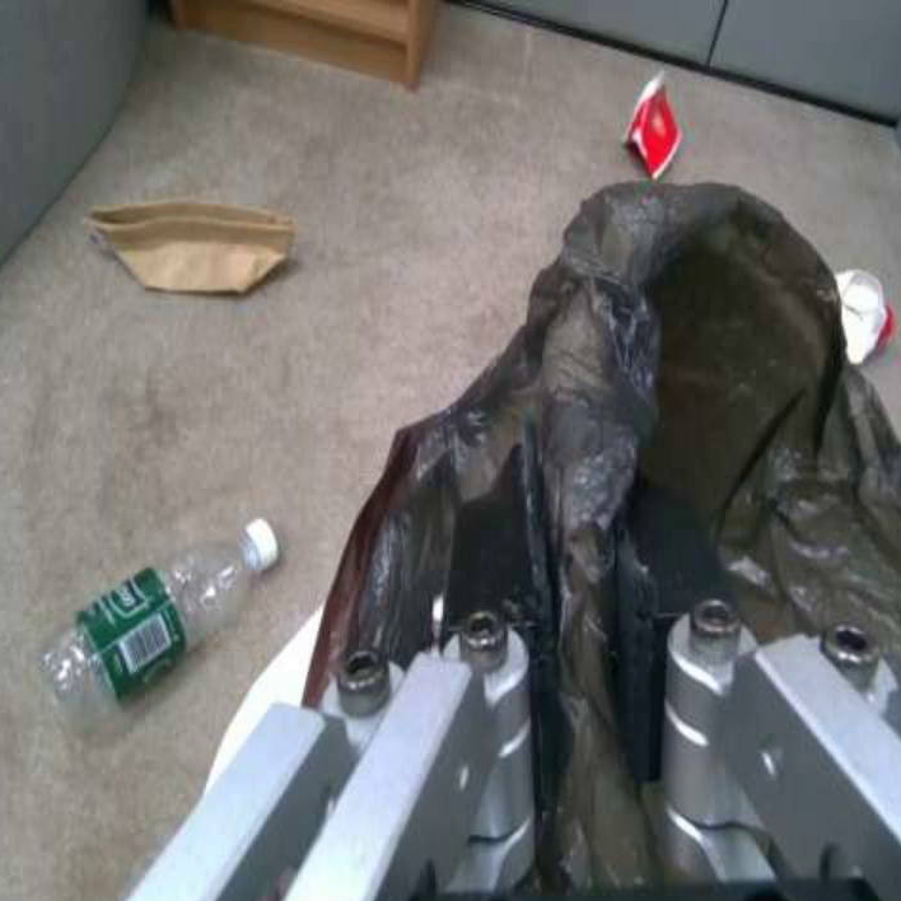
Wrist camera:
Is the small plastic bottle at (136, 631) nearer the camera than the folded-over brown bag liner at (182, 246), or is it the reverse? The small plastic bottle
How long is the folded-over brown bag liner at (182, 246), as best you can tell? 201 millimeters
